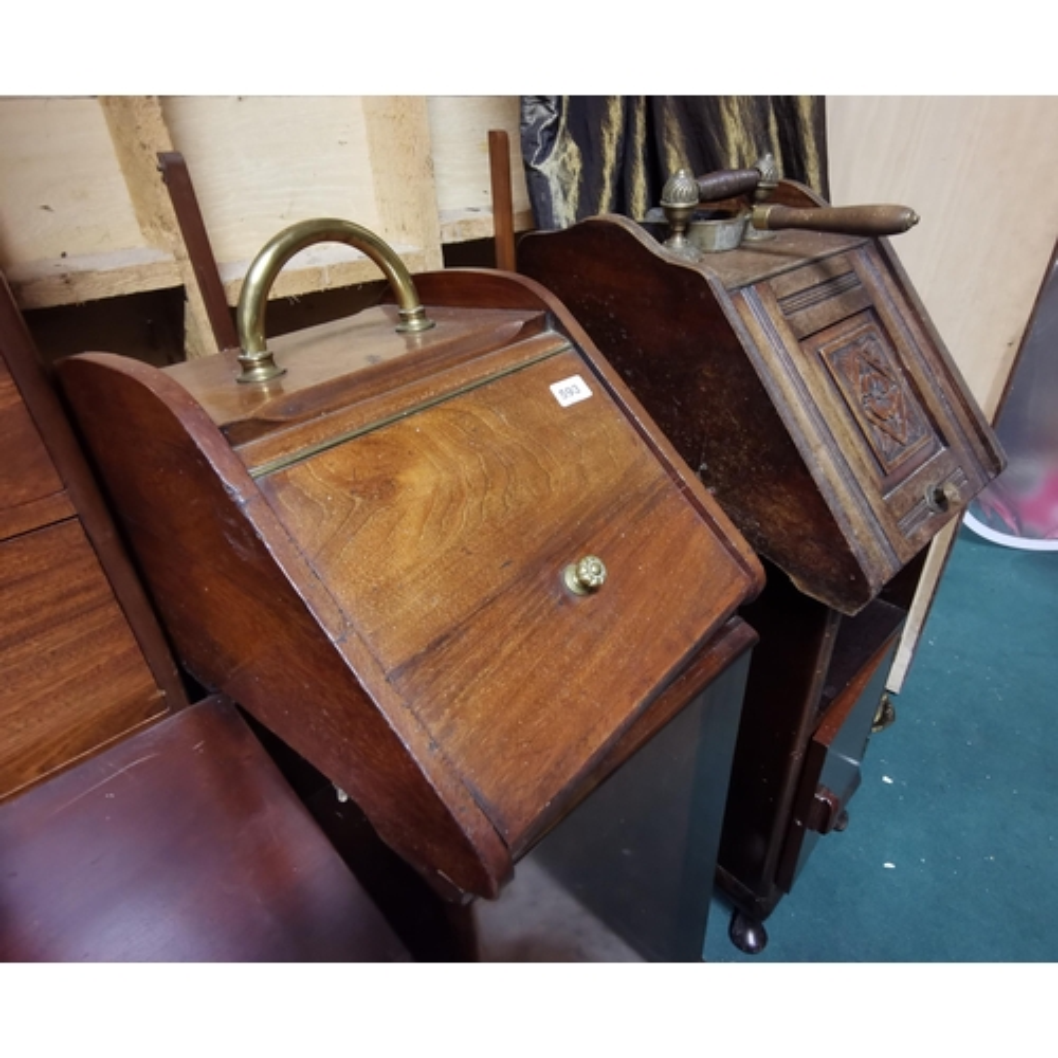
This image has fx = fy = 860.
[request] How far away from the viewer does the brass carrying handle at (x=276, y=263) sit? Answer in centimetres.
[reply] 69.3 cm
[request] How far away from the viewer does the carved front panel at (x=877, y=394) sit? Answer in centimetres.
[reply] 95.8 cm
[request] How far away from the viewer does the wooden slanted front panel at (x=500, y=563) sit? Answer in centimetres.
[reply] 68.7 cm
